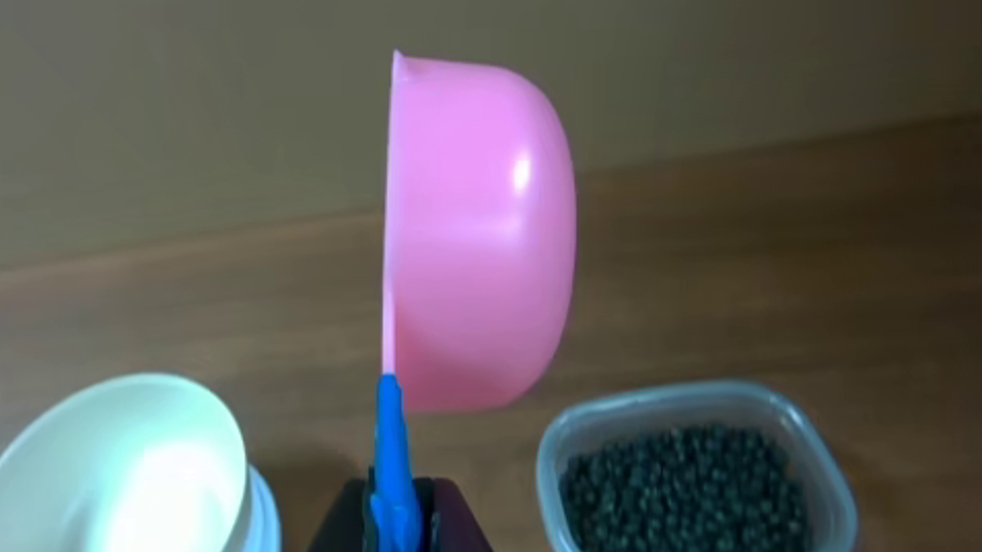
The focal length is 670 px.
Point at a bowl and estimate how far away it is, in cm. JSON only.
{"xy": [733, 402], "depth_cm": 40.6}
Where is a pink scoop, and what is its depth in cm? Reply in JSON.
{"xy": [482, 194], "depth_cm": 10.0}
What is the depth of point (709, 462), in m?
0.40
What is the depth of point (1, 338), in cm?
62.4
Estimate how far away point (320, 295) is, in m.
0.60
